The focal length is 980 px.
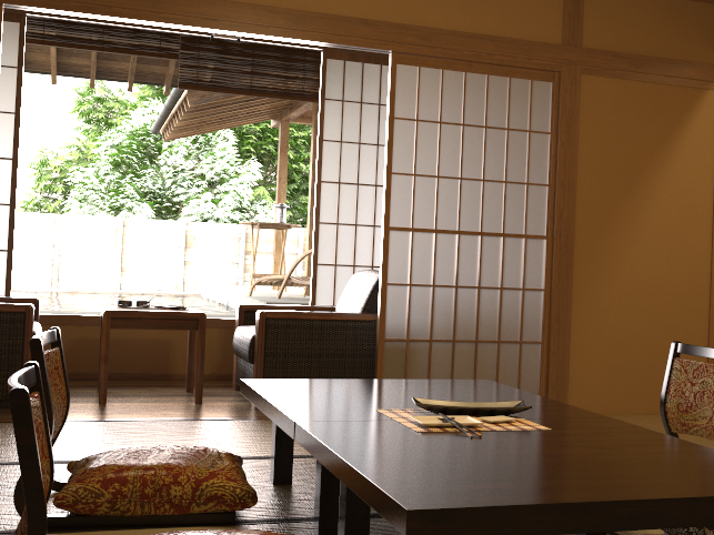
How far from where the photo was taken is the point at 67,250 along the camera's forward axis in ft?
40.2

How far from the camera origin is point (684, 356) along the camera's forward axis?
5.69 meters

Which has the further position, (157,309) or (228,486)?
(157,309)

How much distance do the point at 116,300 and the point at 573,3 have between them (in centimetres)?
621

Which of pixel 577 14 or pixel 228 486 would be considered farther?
pixel 577 14

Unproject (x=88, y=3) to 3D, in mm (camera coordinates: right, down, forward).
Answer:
(-1276, -1259, 4789)

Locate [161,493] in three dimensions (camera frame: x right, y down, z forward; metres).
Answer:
(-0.57, 0.66, 2.94)

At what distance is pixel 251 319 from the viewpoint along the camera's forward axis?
6.12 metres

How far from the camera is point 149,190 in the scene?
55.5ft

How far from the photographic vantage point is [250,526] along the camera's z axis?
2995mm

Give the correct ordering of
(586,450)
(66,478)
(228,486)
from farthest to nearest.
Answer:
1. (66,478)
2. (228,486)
3. (586,450)

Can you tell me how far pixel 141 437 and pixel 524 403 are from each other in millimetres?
1903

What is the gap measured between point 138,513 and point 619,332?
340 cm

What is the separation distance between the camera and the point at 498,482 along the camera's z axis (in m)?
2.03

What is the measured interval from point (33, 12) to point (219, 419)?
301cm

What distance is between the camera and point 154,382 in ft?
20.9

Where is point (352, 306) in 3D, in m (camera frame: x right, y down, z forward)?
(-0.02, 0.23, 5.85)

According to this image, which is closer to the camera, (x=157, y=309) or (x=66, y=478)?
(x=66, y=478)

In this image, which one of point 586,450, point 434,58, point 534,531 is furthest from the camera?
point 434,58

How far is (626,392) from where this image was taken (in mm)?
5587

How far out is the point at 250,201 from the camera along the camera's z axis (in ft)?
61.7

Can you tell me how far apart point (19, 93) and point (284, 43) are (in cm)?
172

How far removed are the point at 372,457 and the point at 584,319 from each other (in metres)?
3.49
